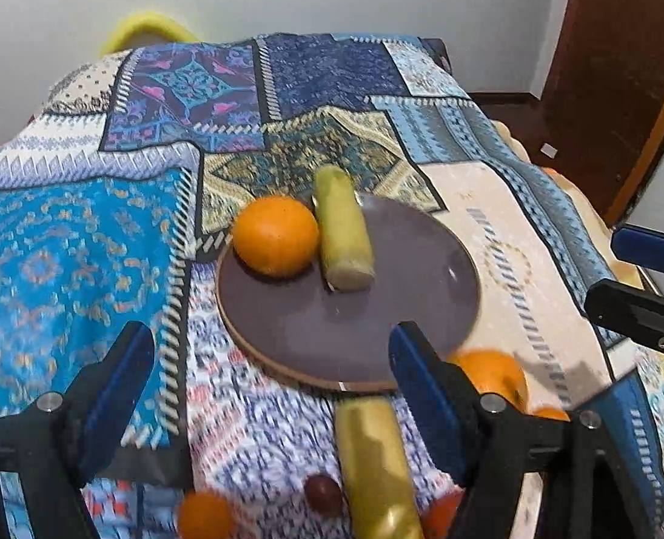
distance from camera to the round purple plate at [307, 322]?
about 10.1 in
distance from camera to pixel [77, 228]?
about 10.6 in
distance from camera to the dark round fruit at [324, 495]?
about 7.1 in
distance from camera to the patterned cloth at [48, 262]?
about 9.1 in
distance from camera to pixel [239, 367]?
about 9.1 in
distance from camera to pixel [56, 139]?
about 12.9 in
